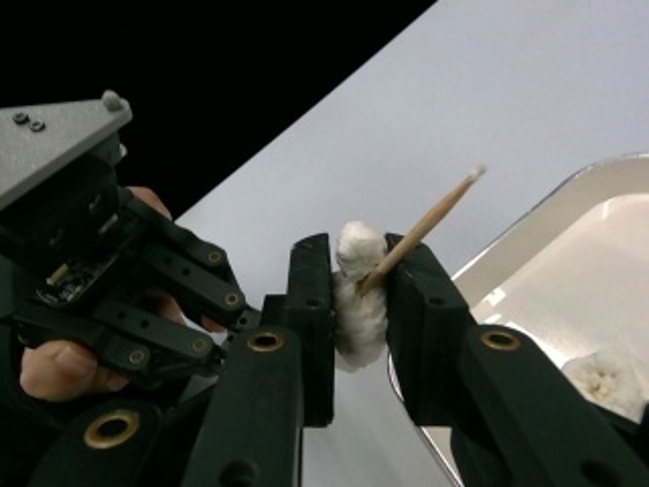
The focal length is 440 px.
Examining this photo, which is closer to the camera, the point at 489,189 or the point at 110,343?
the point at 110,343

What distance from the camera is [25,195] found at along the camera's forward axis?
14.0 centimetres

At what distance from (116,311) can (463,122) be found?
0.254 metres

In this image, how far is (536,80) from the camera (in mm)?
294

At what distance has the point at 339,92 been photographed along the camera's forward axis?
477 mm

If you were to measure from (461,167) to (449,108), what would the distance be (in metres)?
0.074

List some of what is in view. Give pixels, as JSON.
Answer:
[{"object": "skewer", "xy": [422, 230]}]

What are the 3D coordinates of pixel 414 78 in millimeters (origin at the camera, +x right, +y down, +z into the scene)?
(82, -150, 399)

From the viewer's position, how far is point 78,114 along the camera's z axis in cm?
14.2

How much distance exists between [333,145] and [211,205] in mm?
152

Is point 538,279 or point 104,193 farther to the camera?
point 538,279

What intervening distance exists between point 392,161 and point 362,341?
0.837ft

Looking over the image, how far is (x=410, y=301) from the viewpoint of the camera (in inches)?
3.28

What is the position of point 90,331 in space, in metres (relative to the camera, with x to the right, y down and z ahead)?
(-0.084, 0.032, 0.156)

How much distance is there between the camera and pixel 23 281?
0.164m

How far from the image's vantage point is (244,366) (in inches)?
2.55

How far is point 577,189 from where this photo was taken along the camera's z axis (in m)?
0.202

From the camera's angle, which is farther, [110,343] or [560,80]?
[560,80]
